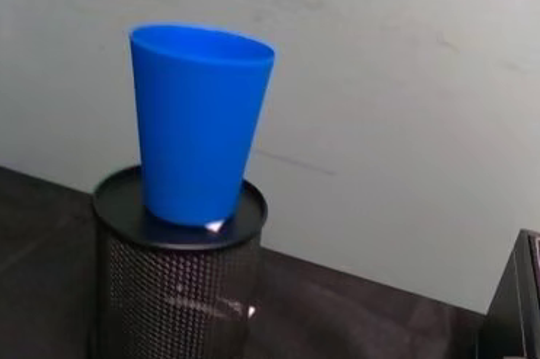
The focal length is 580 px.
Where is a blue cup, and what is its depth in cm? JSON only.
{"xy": [200, 77], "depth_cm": 22.6}
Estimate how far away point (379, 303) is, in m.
0.403
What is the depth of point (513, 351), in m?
0.277
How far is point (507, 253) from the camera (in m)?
0.678
